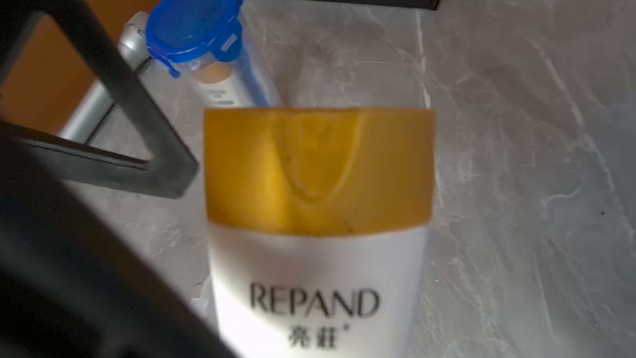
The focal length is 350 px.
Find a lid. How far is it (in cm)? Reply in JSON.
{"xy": [195, 26], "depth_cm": 28.0}
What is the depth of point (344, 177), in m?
0.052
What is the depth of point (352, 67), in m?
0.409
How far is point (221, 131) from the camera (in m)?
0.057
